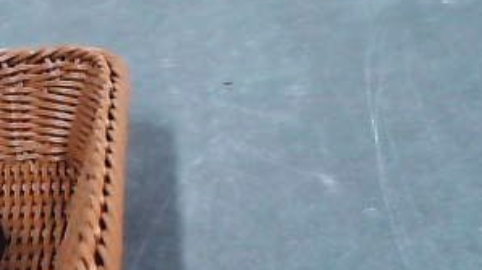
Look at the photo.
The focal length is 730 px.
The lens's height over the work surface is 21 centimetres.
